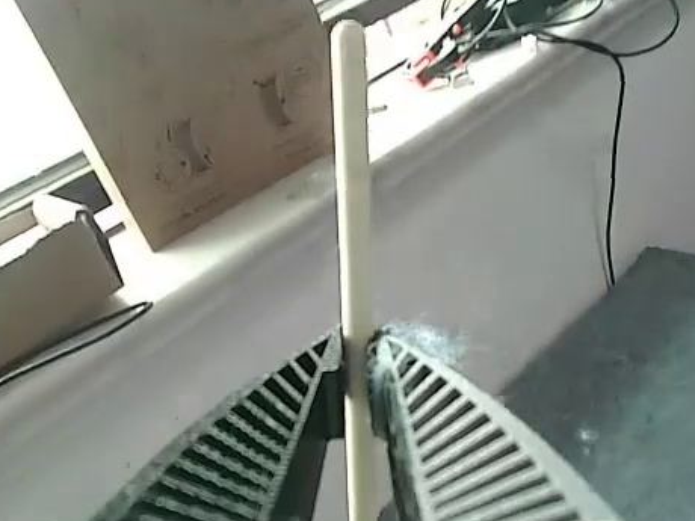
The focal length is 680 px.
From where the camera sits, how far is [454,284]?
1.931 ft

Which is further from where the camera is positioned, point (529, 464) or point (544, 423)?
point (544, 423)

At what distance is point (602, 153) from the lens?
693 millimetres

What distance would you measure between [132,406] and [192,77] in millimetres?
218

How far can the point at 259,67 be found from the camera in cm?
48.2

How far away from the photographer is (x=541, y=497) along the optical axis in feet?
0.29

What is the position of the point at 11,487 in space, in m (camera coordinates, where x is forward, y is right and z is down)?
(0.396, -0.190, 0.128)

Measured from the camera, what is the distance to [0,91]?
58.4 centimetres

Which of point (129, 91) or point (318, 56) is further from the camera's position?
point (318, 56)

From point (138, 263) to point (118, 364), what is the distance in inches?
3.08

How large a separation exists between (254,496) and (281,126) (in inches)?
16.84

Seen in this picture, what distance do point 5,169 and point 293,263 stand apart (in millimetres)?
286

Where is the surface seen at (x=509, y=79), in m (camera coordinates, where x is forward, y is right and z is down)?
(0.565, 0.136, -0.152)

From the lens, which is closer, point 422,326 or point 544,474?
point 544,474

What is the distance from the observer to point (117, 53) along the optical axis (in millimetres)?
434

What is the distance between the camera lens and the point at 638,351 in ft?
1.95

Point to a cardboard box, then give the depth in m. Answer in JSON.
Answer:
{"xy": [174, 56], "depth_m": 0.453}

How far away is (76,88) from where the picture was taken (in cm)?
42.6
